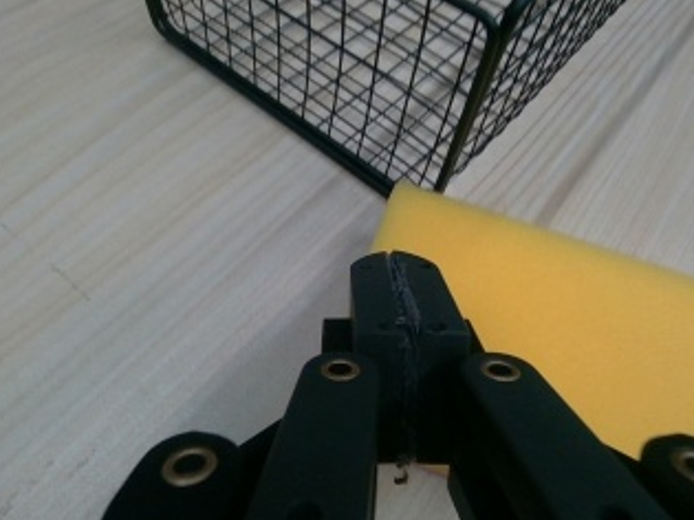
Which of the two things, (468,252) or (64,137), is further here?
(64,137)

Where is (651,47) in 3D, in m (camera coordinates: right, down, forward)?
(0.143, -0.100, 0.223)

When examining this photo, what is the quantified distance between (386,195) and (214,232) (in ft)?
0.203

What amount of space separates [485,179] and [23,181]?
0.554ft

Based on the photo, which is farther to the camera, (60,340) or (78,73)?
(78,73)

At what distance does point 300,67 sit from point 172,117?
0.058m

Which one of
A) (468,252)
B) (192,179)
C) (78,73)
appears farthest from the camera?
(78,73)

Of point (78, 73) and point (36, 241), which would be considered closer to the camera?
point (36, 241)

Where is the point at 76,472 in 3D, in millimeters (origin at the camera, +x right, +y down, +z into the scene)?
(-73, 57, 128)

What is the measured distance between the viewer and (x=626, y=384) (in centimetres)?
9.9

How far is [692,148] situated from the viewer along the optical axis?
194 mm

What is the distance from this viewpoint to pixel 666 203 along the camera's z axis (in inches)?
7.09

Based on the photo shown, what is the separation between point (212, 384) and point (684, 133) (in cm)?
20.9

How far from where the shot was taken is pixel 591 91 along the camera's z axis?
206mm

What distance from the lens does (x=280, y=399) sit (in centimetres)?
13.9

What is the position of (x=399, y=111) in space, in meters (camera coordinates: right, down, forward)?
(0.021, -0.060, 0.194)

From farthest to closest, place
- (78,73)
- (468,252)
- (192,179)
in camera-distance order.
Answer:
(78,73), (192,179), (468,252)

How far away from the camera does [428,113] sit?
0.638ft

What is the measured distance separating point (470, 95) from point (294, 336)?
0.279 feet

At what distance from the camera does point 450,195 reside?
0.578ft

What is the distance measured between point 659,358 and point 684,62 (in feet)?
0.558

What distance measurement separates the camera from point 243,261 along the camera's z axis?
6.28 inches

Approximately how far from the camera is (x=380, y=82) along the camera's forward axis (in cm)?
20.1
